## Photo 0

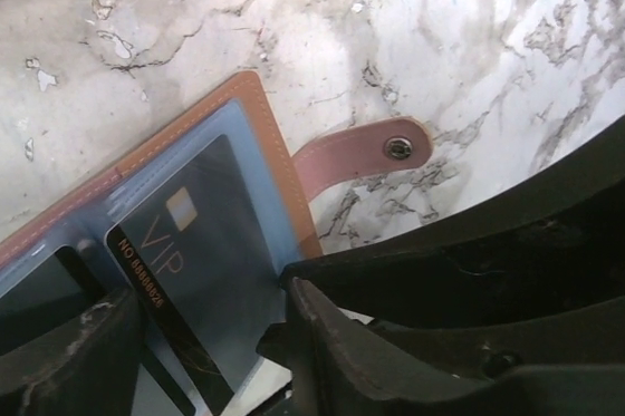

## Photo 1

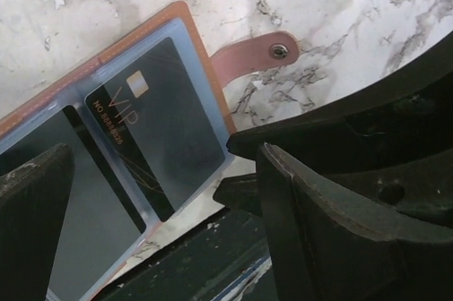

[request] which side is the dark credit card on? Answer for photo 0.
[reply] left
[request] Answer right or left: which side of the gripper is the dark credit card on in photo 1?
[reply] left
